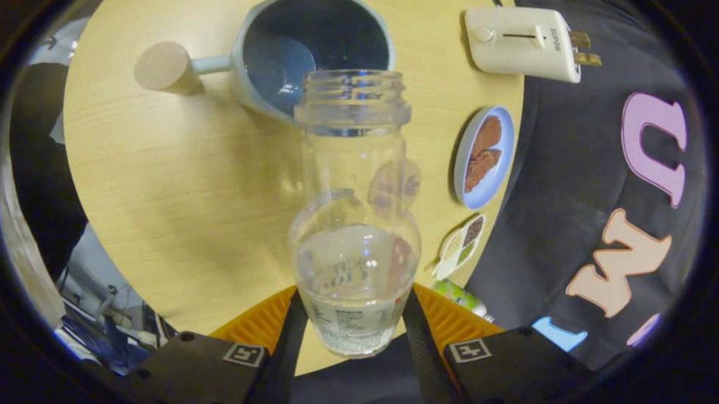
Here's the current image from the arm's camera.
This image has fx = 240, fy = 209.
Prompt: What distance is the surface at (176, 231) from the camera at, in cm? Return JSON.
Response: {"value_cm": 19.4}

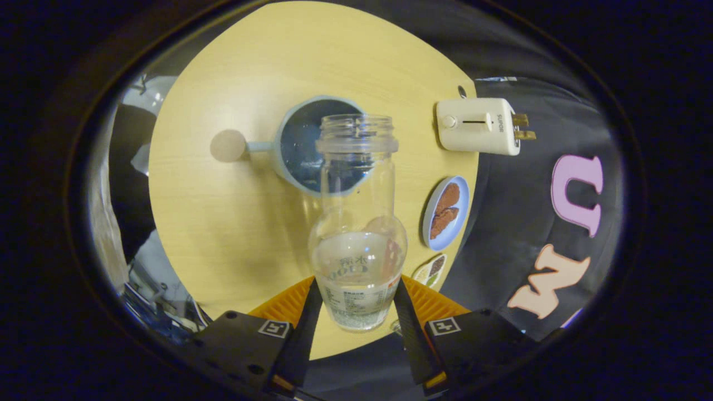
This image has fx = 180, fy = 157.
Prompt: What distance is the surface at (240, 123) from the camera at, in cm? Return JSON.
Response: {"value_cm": 16.1}

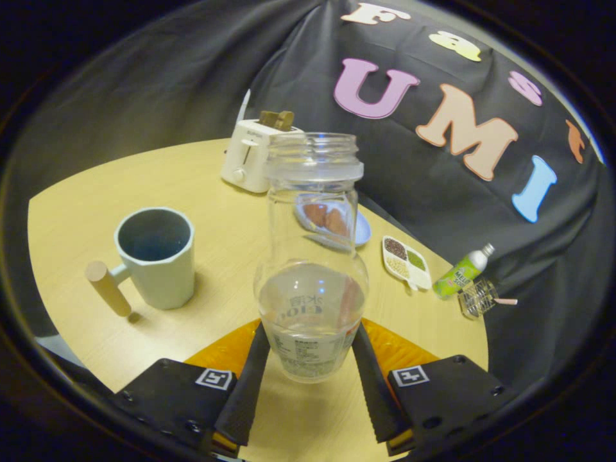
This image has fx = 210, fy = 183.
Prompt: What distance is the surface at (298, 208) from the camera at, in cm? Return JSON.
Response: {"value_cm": 8.2}

